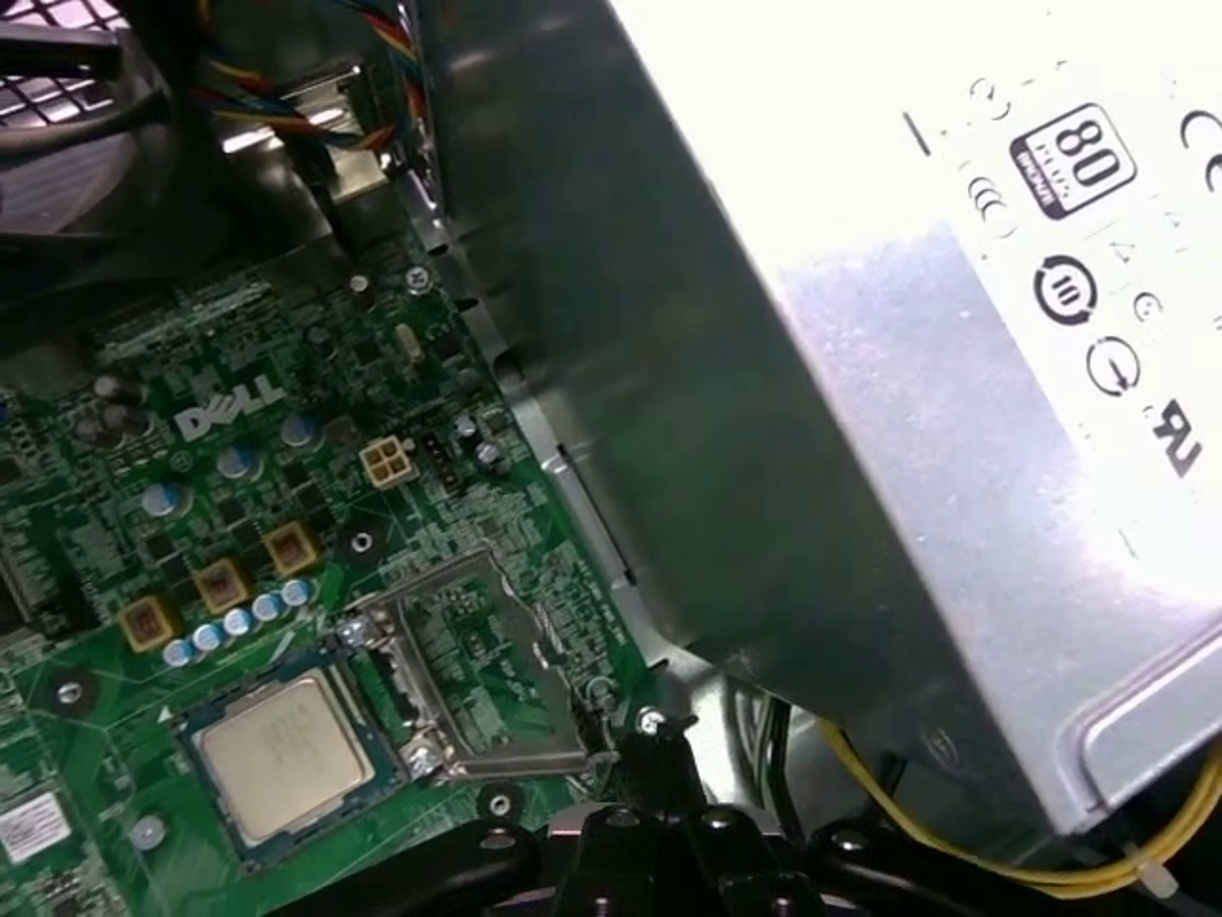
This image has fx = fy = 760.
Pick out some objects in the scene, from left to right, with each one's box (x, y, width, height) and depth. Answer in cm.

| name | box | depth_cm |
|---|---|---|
| green computer motherboard | [0, 239, 647, 678] | 18.3 |
| black cooling fan | [0, 0, 254, 353] | 13.3 |
| multicolored wire bundle | [195, 0, 231, 151] | 15.2 |
| yellow cable | [821, 720, 401, 178] | 14.5 |

